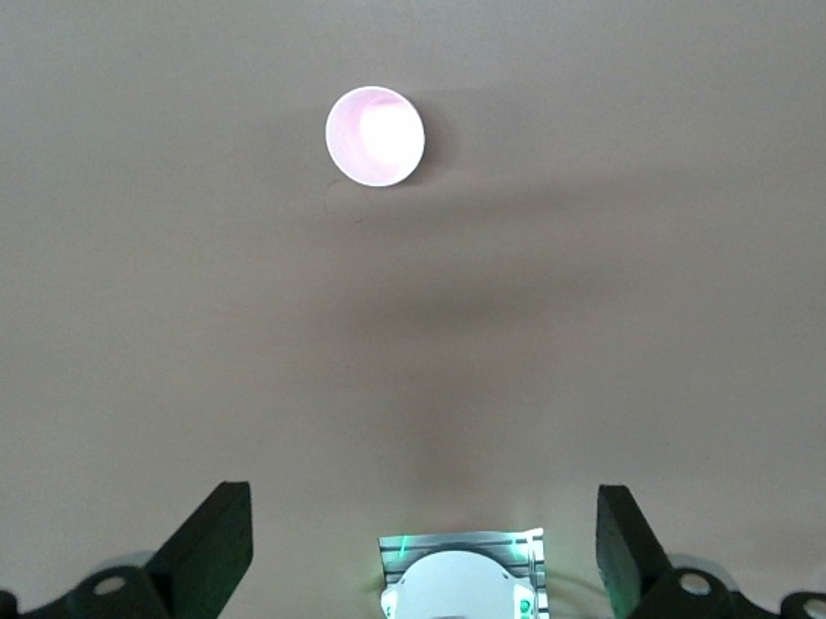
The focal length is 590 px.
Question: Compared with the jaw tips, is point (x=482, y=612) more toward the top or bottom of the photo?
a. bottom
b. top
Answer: a. bottom

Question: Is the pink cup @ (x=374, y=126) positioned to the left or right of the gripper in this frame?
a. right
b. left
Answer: b. left

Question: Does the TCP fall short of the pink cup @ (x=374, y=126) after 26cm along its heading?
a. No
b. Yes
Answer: b. Yes

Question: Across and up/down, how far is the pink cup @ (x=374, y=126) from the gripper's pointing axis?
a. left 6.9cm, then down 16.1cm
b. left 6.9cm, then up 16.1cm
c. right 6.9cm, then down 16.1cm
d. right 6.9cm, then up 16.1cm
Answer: b. left 6.9cm, then up 16.1cm

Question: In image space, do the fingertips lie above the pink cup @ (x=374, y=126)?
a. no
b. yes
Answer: a. no

